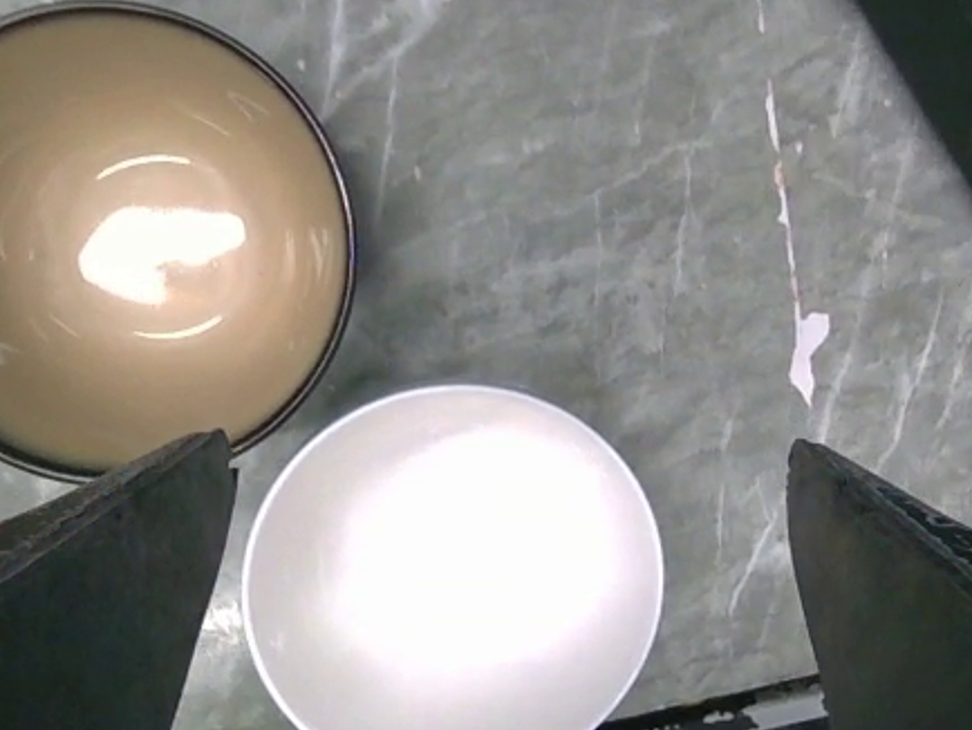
### Quick one: in the image, is the brown bowl at x=108, y=227 right of the white bowl at x=451, y=565 or left of it?
left

### Which direction in the image, down or up, should the brown bowl at x=108, y=227 be moved toward the white bowl at x=451, y=565?
down

